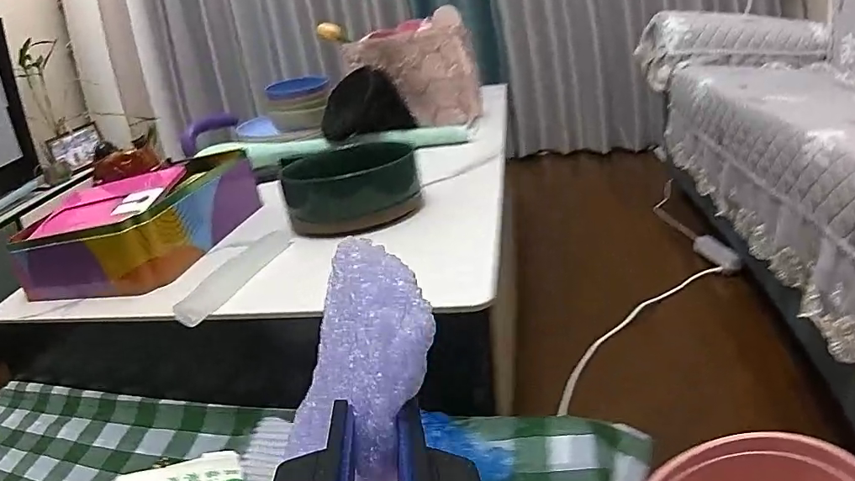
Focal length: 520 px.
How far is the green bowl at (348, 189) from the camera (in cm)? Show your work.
Actual size: about 13.2 cm
Opposite edges: (286, 203), (418, 174)
Apparent size = sqrt((418 - 286)^2 + (203 - 174)^2) = 135 px
Distance from the camera = focal length * actual size / apparent size = 520 * 13.2 / 135 = 50.8 cm
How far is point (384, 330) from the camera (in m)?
0.127
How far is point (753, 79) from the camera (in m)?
0.986
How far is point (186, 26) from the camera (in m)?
2.116
